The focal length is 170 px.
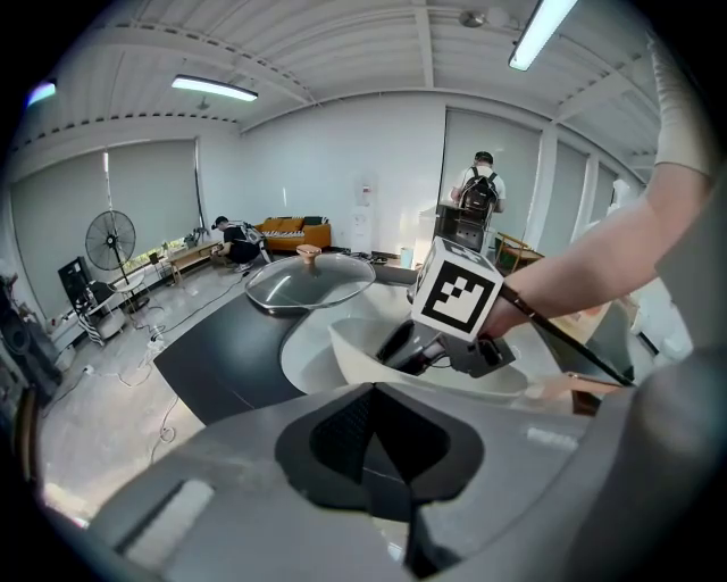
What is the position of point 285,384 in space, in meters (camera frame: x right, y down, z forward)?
(-0.094, 0.103, 0.172)

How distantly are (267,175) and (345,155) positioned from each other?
1.733 m

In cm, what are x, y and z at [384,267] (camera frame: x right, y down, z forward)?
(4.9, -8.0, 50.6)

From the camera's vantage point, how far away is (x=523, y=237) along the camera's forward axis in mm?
2137

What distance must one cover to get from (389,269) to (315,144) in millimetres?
3189

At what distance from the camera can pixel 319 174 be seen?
8.321ft

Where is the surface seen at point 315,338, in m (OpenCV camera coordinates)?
(-0.082, 0.068, 0.256)

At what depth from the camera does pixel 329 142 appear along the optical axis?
2224mm

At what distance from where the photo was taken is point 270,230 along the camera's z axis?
302.4cm

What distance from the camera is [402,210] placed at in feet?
8.201

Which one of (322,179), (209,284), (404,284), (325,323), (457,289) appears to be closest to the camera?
(457,289)

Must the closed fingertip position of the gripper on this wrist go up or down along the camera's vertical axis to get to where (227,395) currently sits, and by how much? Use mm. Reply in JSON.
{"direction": "down", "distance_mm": 63}

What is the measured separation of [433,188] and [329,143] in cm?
181.6

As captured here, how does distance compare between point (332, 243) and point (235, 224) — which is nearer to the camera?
point (235, 224)

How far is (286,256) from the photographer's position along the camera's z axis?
2.844 meters

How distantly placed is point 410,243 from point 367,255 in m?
0.739

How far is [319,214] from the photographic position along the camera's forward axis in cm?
291.3

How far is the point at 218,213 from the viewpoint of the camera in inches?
106.11

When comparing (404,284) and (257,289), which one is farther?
(404,284)

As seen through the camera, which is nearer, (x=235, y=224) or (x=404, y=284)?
(x=404, y=284)

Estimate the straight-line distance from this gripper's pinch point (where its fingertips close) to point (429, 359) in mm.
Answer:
93

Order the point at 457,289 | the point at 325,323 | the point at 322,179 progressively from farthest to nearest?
1. the point at 322,179
2. the point at 325,323
3. the point at 457,289

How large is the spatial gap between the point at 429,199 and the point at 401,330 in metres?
2.693

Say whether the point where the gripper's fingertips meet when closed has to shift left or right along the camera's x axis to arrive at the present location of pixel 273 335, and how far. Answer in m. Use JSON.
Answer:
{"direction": "left", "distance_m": 0.150}

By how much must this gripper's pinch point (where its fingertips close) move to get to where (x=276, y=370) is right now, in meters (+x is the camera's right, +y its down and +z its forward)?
(-0.121, 0.040, 0.078)

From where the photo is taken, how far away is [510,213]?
2063mm

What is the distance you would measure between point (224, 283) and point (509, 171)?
4.430 meters
